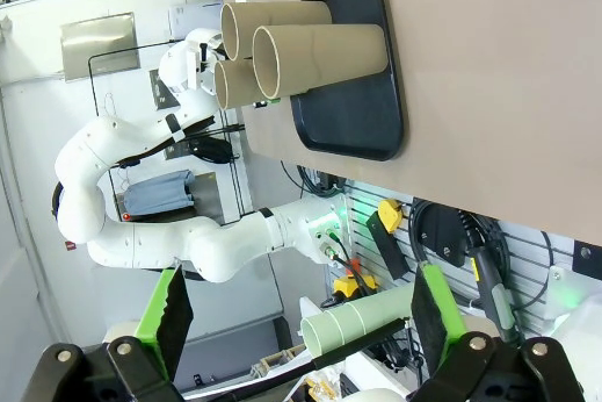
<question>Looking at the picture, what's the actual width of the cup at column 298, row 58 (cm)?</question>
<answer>7.2 centimetres</answer>
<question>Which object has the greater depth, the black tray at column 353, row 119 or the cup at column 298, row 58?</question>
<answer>the black tray</answer>
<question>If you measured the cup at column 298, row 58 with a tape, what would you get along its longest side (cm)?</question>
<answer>17.1 centimetres</answer>
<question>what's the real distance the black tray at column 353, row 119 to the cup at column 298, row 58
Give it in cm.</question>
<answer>21.2 centimetres</answer>
